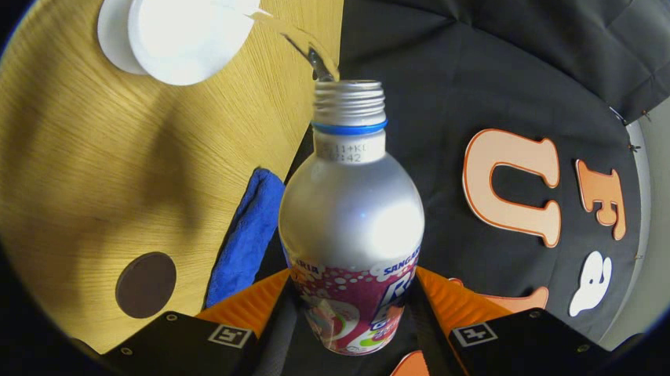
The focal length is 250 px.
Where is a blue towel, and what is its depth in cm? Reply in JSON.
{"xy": [256, 218], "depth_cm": 30.2}
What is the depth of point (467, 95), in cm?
58.3
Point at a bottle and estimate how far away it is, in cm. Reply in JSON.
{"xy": [350, 211], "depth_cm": 8.2}
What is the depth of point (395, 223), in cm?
8.6
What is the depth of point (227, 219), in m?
0.274
